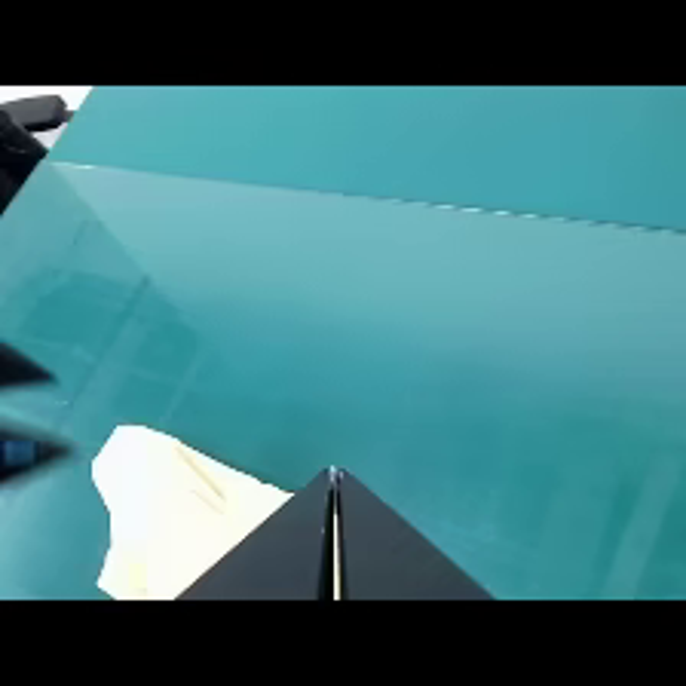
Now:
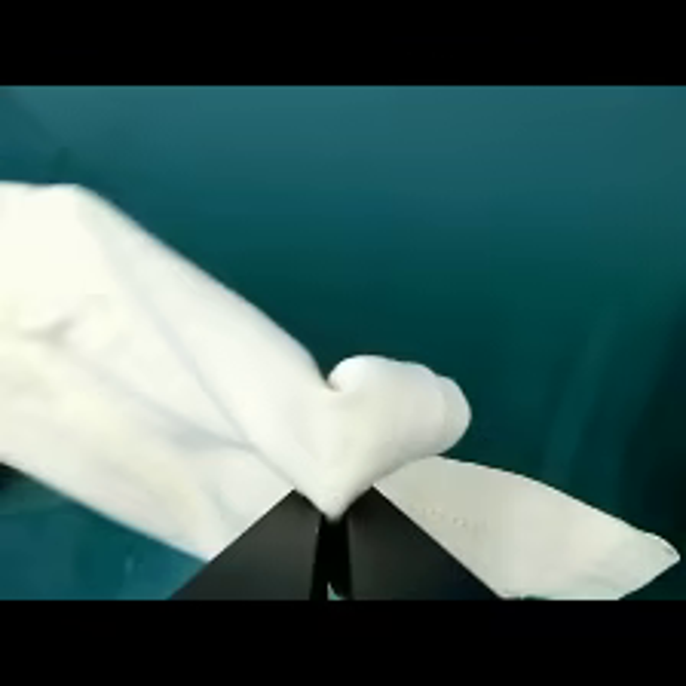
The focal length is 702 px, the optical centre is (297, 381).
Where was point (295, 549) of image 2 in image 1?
on the gripper
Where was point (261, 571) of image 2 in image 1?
on the gripper
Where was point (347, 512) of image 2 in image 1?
on the gripper
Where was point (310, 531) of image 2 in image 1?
on the gripper
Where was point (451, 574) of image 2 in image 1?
on the gripper
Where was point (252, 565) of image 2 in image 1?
on the gripper
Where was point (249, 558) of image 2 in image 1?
on the gripper
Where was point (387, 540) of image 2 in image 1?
on the gripper
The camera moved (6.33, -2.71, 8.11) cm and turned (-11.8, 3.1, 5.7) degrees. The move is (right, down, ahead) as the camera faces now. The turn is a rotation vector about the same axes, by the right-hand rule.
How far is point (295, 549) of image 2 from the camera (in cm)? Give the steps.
Match in image 1: it moves with the camera, so can't triangulate
Depth ~ 12.2 cm
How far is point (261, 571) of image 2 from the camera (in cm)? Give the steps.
Match in image 1: it moves with the camera, so can't triangulate
Depth ~ 11.3 cm
